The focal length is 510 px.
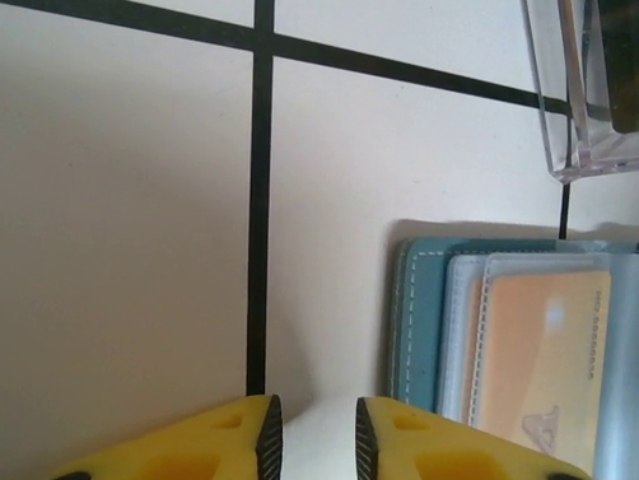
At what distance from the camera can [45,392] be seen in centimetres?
7.2

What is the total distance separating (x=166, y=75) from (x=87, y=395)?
0.05 metres

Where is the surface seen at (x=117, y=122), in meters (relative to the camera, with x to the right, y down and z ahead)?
(-0.030, -0.017, 0.074)

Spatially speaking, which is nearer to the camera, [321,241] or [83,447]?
[83,447]

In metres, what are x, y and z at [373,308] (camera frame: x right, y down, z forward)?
(0.011, 0.015, 0.108)

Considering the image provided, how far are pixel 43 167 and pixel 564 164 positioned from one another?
0.432 feet

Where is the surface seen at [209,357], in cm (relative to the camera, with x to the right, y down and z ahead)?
(-1.9, 2.0, 8.7)

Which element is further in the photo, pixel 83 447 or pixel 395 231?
pixel 395 231

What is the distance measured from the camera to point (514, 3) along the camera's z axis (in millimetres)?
124

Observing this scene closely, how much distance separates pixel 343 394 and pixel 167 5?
79mm

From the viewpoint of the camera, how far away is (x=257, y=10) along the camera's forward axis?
8.5 centimetres

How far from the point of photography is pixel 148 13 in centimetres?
7.5

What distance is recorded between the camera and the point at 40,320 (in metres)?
0.07

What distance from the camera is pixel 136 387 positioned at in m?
0.08

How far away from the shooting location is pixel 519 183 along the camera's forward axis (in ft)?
0.44

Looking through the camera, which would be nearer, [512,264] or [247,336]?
[247,336]

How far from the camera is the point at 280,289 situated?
3.69 inches

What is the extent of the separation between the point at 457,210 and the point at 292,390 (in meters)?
0.06

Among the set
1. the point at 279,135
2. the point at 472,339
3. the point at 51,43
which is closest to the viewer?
the point at 51,43

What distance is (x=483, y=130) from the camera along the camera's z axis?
122 mm

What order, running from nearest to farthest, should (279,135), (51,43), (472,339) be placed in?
1. (51,43)
2. (279,135)
3. (472,339)

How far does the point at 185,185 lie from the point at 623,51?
0.13 m
